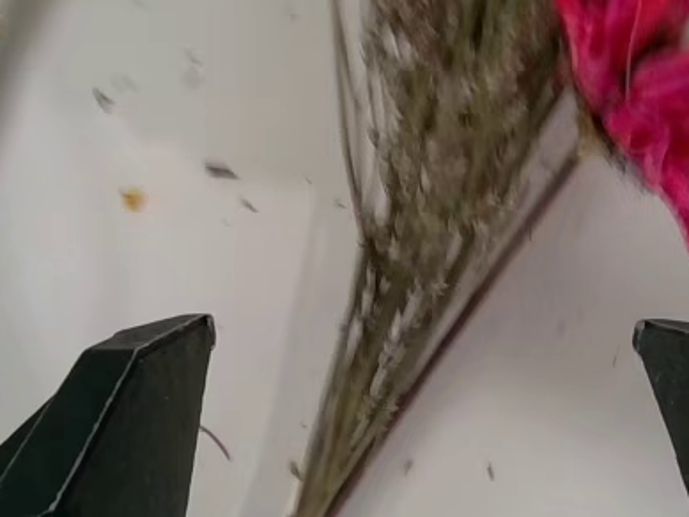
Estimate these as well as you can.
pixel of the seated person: No seated person visible
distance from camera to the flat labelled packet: Not in view
point 441,480 compared to point 466,239, nearer: Point 466,239
bright pink-red daisy in view: Yes
measured distance point 282,163 to point 103,284: 2.2 inches
